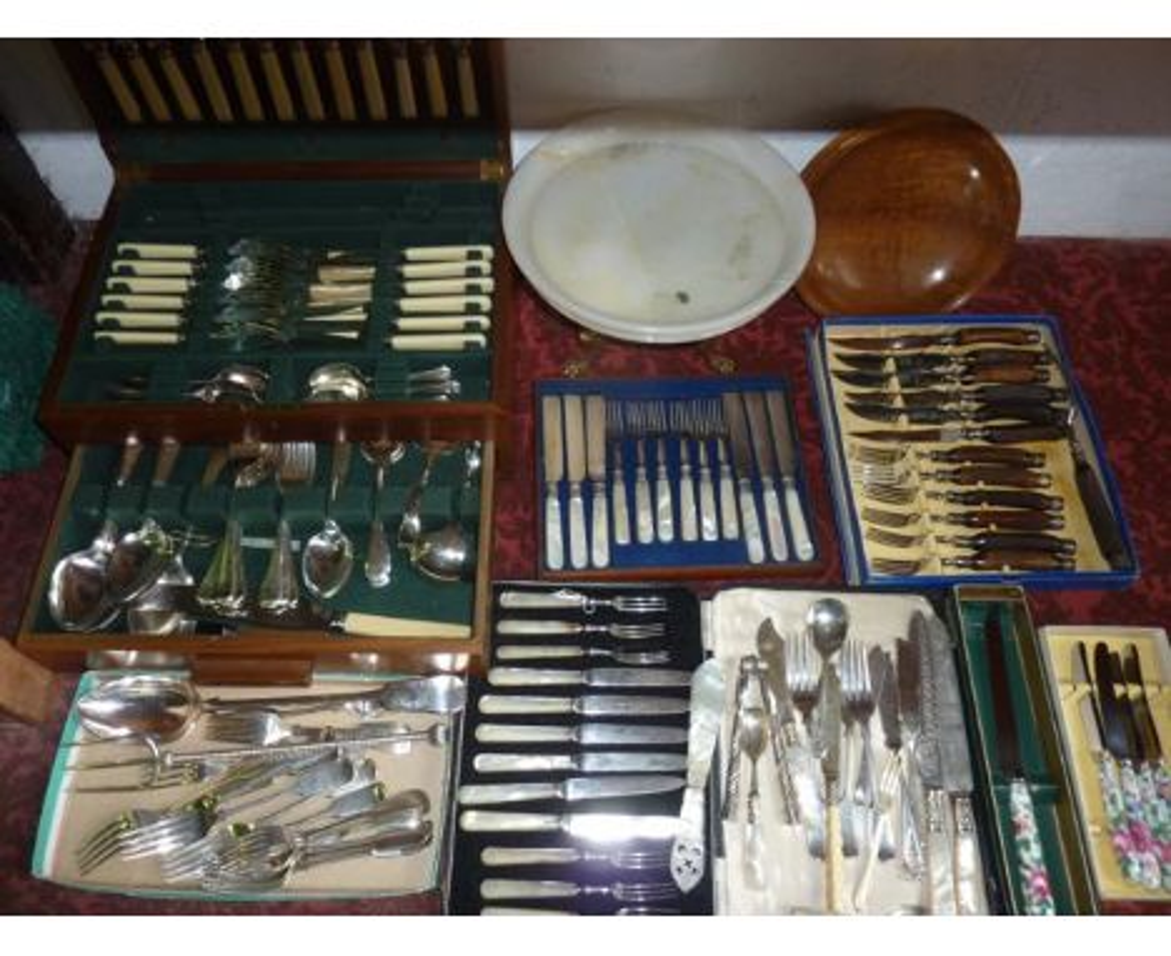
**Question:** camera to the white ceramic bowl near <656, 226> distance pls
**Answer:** Roughly 4.5 feet.

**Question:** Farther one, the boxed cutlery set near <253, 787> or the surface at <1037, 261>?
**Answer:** The surface at <1037, 261>.

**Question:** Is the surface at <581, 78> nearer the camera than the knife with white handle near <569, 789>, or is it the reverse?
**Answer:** The knife with white handle near <569, 789>.

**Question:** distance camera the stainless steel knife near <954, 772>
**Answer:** Roughly 3.8 feet.

